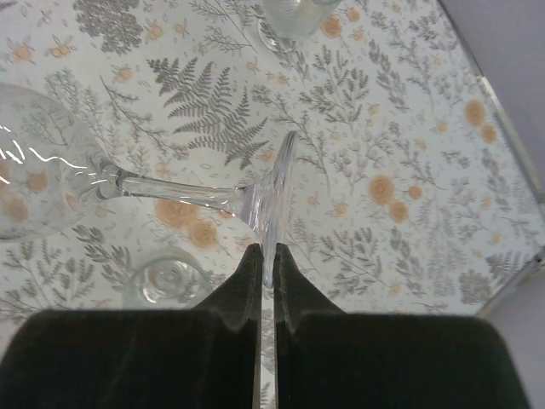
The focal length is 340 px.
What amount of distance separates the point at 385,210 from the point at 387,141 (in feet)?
0.30

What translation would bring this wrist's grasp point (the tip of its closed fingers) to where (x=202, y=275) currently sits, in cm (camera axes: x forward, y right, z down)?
(22.9, -7.8, 5.7)

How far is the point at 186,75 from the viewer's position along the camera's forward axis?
374 mm

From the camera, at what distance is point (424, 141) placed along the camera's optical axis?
1.539 ft

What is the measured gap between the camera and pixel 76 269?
34.1 centimetres

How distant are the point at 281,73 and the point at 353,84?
0.10 metres

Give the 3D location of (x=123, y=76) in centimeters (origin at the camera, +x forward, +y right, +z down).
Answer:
(35.4, -16.0, -14.1)

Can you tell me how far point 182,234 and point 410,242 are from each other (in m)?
0.31

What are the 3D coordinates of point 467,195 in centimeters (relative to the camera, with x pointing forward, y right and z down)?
(49.2, 28.8, -1.9)

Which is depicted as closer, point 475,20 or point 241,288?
point 241,288

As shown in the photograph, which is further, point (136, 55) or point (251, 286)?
point (136, 55)

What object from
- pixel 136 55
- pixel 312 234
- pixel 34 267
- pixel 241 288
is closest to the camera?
pixel 241 288

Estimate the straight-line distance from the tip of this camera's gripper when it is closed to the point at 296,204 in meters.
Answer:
0.27

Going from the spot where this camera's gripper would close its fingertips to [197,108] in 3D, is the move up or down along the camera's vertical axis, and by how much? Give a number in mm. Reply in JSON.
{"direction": "up", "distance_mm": 131}

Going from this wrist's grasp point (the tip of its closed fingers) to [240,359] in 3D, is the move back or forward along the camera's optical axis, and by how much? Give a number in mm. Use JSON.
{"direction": "back", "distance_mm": 99}

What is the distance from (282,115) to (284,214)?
12.0cm

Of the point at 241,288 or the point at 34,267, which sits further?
the point at 34,267

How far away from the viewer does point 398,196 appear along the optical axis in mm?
456

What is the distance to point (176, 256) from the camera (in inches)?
14.58

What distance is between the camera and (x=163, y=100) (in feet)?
1.20

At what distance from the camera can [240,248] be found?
0.39 metres

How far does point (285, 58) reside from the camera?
1.340 ft

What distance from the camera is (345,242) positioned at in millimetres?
432

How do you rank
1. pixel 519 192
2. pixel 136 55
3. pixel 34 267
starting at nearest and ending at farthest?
pixel 34 267 → pixel 136 55 → pixel 519 192

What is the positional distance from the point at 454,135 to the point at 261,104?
292 millimetres

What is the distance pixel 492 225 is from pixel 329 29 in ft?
1.23

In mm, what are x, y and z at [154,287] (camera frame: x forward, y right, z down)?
(363, -129, 86)
